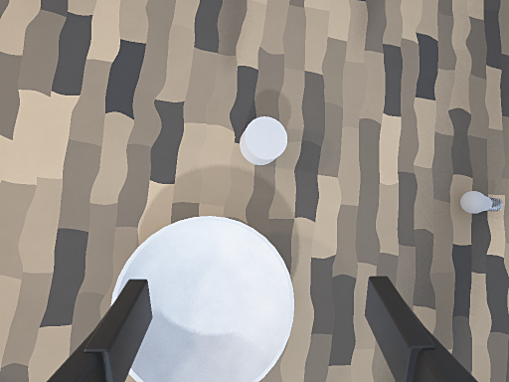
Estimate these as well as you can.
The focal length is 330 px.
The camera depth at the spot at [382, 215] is thirty-two centimetres.
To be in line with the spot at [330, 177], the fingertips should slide seven centimetres to the right.
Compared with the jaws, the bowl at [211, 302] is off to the left.
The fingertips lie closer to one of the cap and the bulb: the cap.
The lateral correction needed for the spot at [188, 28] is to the left.
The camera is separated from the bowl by twenty-seven centimetres.
